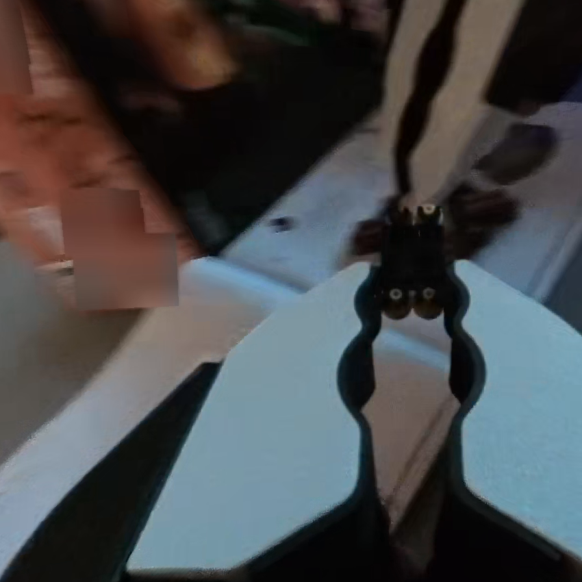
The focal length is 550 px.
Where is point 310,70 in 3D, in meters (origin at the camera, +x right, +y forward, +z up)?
(0.015, 0.330, 0.128)

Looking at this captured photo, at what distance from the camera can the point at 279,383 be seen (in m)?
0.092

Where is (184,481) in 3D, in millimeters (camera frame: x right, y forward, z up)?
(-13, 78, -26)

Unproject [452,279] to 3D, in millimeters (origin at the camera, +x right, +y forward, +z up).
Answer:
(35, 114, 2)

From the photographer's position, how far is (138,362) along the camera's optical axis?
29.4cm

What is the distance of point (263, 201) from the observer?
0.339 metres

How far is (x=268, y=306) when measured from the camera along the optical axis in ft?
0.922

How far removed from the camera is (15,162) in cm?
25.9

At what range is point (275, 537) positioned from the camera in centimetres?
6.8

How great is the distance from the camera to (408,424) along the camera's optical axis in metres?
0.212

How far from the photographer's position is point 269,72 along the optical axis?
0.311 metres

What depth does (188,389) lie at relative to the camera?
0.095 m
